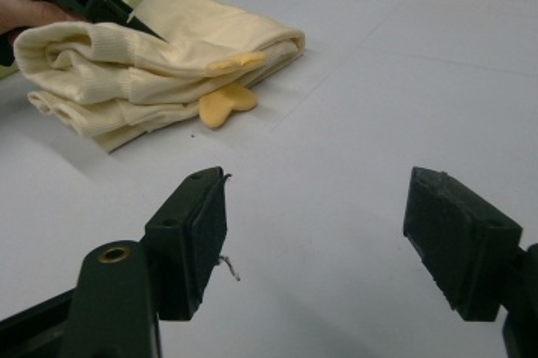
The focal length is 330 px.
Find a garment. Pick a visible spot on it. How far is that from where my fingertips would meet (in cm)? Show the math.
Where the fingertips would meet: pixel (315, 200), depth ≈ 11.2 cm
Garment: pixel (142, 52), depth ≈ 23.2 cm
Ahead = object depth - fingertip depth = 23.2 - 11.2 = 12.0 cm
Right of the fingertips ≈ -11.3 cm
Down from the fingertips ≈ -9.8 cm
Total distance = √(ahead² + right² + down²) = √(12.0² + (-11.3)² + (-9.8)²) = 19.2 cm
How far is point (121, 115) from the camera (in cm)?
24.1
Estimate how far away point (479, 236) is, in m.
0.072
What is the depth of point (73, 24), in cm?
22.1
